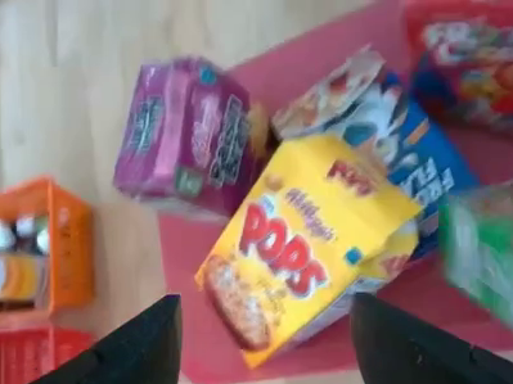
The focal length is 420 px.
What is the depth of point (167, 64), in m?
0.209
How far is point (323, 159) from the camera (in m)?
0.199
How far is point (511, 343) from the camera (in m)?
0.225
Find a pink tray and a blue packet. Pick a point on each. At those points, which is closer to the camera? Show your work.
Pink tray: at (280, 72), depth ≈ 30.4 cm
Blue packet: at (358, 107), depth ≈ 23.8 cm
Comparison: 23.8 < 30.4
Closer: blue packet
